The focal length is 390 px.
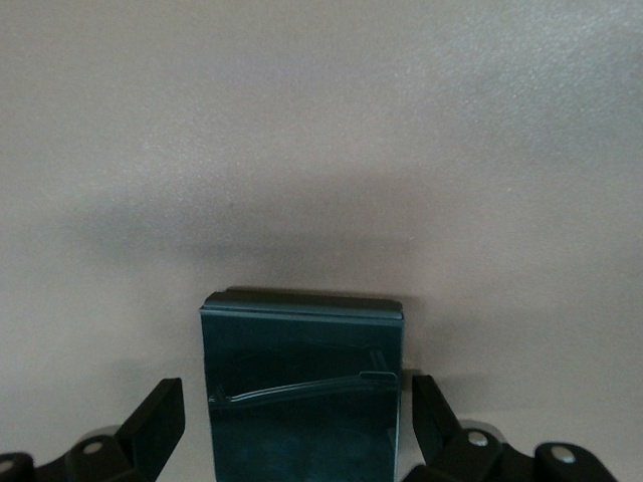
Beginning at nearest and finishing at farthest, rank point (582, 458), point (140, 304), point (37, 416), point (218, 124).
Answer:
point (582, 458), point (218, 124), point (140, 304), point (37, 416)

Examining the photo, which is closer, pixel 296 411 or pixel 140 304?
pixel 296 411

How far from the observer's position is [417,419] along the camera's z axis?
0.140 meters

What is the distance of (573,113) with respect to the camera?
0.385 ft

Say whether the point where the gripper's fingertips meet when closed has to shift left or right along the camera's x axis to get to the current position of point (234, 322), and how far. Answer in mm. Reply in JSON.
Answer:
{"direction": "left", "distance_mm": 20}

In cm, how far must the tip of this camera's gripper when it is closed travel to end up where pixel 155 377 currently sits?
6.1

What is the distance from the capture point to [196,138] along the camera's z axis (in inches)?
5.44

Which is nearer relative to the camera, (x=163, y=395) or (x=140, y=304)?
(x=163, y=395)

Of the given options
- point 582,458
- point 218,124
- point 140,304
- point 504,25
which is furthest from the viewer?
point 140,304

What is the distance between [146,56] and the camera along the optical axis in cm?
13.4

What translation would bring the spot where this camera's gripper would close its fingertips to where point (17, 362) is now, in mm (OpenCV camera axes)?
(-128, -6, 11)

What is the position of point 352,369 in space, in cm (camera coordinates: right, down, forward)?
(0.9, 4.3, 13.1)

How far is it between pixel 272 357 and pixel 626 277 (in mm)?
120

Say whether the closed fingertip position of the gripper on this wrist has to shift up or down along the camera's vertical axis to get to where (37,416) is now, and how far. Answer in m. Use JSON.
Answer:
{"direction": "down", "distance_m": 0.021}

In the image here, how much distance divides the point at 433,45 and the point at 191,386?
157 millimetres

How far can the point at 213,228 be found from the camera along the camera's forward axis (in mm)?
145

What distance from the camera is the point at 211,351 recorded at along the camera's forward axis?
13.7 cm

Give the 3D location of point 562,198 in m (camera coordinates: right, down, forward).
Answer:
(0.076, -0.014, 0.123)

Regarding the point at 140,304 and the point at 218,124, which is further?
the point at 140,304

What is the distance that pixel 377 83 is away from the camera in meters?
0.124

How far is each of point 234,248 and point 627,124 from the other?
0.438 ft

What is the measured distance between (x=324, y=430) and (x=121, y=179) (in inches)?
4.70

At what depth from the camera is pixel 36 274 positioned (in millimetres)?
163

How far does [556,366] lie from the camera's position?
0.448 feet

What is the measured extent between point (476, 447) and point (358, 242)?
2.78 inches

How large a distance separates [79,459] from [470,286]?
0.126m

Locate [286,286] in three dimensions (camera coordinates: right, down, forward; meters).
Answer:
(-0.014, 0.016, 0.146)
